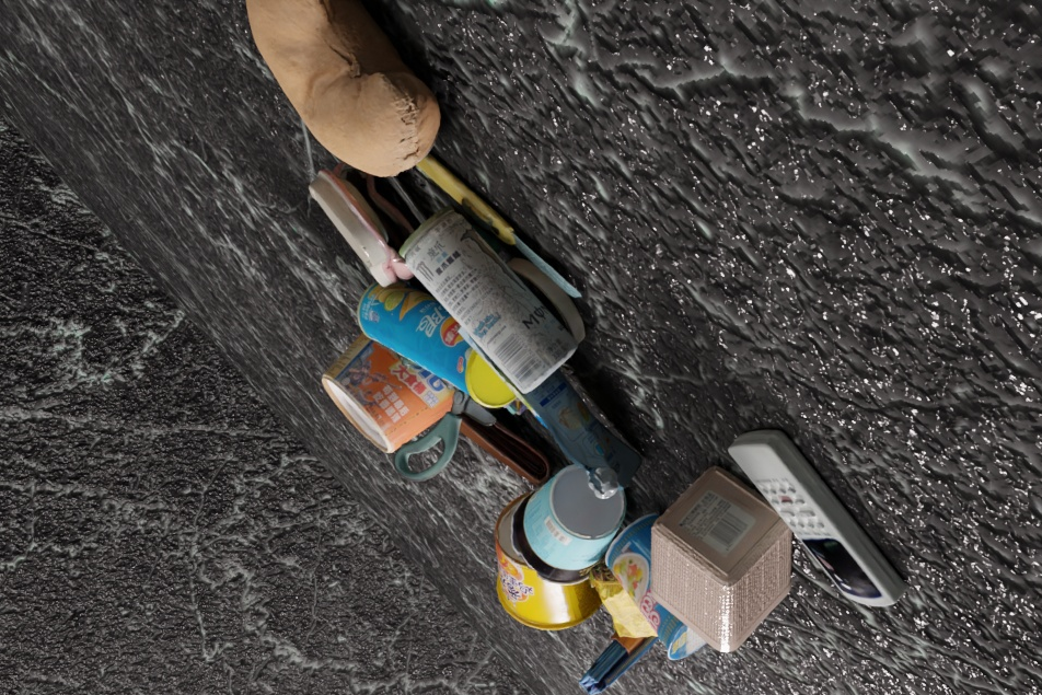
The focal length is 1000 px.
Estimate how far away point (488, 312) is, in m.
0.74
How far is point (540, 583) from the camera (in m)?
1.10
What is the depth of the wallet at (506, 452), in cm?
111.2
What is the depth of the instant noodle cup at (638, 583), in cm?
93.2
